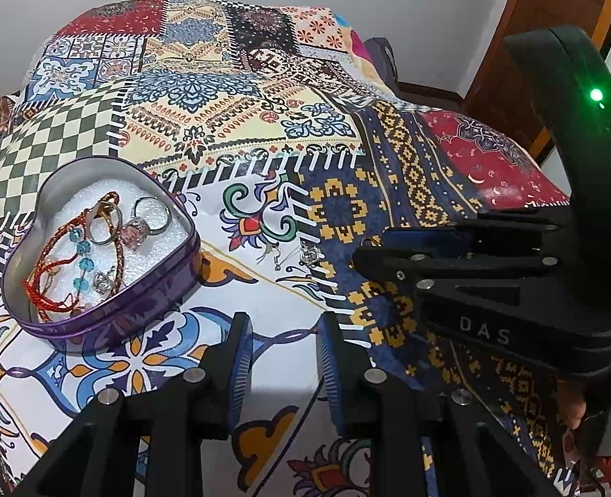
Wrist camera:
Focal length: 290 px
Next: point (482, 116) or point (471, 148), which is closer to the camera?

Point (471, 148).

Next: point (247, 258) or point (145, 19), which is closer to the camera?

Point (247, 258).

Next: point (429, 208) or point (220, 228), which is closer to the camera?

Point (220, 228).

